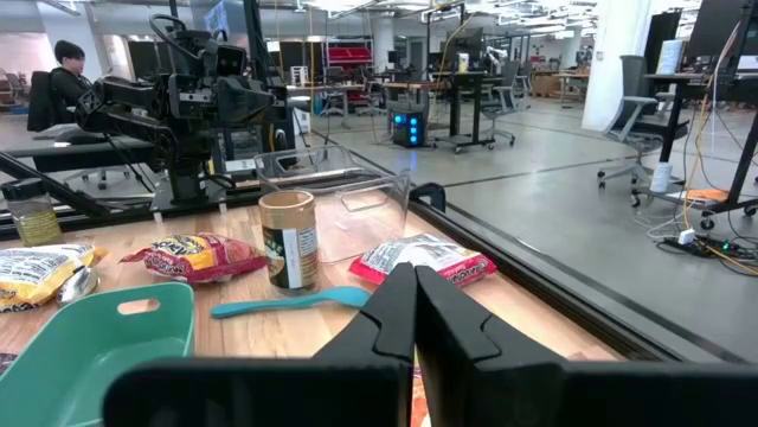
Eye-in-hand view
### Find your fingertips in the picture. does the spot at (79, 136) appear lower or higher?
higher

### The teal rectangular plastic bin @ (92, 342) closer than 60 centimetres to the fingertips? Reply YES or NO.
YES

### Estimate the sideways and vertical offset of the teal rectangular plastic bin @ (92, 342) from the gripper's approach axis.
left: 26.3 centimetres, down: 16.8 centimetres

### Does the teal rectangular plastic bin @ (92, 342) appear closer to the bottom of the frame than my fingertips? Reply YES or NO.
YES

